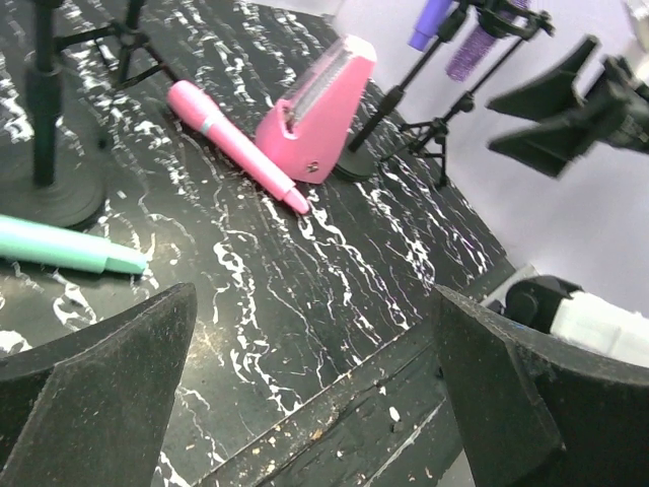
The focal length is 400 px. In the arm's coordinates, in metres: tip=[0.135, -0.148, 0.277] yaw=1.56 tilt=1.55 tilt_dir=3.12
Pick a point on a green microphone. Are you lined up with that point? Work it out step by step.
Green microphone: at (66, 251)
Spot straight below the gripper: (153, 437)
Offset right in the image ≈ -0.114 m
Offset up in the image ≈ 0.130 m
Image right, in the arm's axes = (cos(yaw), sin(yaw)) = (cos(1.56), sin(1.56)) = (0.011, 1.000)
Image up, in the arm's axes = (-sin(yaw), cos(yaw)) = (-1.000, 0.011)
Move = offset right × image right + offset up × image up = -0.114 × (0.011, 1.000) + 0.130 × (-1.000, 0.011) = (-0.131, -0.113) m
New position = tip + move = (0.135, -0.148) + (-0.131, -0.113) = (0.004, -0.261) m
Length of the move = √((-0.131)² + (-0.113)²) = 0.173 m
Lined up (within 0.02 m)? 0.173 ≥ 0.02, so no
